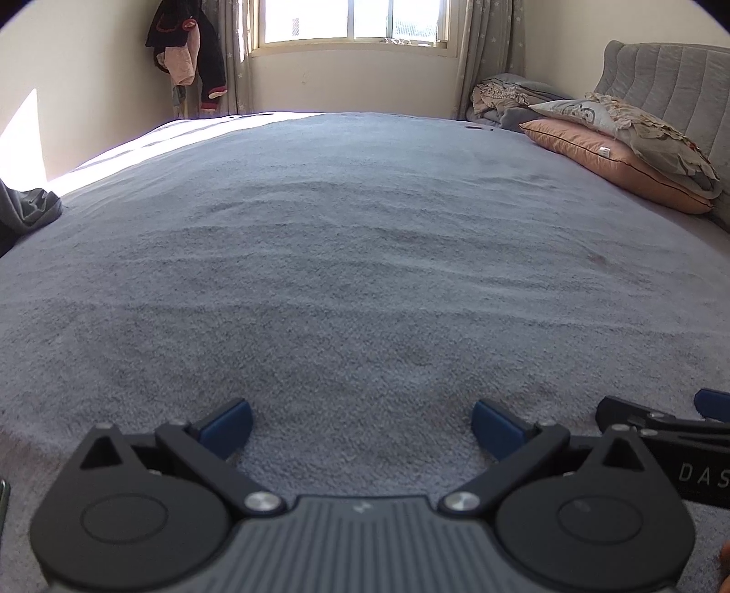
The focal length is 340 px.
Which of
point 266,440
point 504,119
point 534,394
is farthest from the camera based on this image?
point 504,119

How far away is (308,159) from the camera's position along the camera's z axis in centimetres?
50.7

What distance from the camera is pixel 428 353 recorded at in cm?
17.4

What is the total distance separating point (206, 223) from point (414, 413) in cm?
27.1

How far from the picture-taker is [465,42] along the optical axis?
162.0cm

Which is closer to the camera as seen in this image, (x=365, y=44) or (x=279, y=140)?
(x=279, y=140)

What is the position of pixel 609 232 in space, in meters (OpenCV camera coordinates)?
(0.315, -0.114, 0.342)

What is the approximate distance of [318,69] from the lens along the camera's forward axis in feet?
6.321

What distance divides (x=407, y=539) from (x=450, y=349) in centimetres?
13.4

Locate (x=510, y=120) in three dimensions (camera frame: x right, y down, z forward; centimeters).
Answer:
(77.1, -105.3, 143.9)

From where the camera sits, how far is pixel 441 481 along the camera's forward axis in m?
0.120

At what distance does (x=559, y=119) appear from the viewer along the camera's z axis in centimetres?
85.8

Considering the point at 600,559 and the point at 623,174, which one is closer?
the point at 600,559

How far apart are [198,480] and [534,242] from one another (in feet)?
1.073

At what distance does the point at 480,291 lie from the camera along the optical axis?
22.3cm

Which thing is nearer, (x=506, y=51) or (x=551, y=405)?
(x=551, y=405)

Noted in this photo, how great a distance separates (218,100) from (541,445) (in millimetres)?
2635

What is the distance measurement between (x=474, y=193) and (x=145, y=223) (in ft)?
1.296

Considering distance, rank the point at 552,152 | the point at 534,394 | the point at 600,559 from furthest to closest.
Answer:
the point at 552,152, the point at 534,394, the point at 600,559

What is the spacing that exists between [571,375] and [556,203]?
0.347 meters

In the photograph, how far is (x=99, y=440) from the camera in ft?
0.224

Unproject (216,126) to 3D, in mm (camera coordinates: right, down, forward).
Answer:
(-559, -745, 1061)

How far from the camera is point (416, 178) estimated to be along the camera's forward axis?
42.2 cm
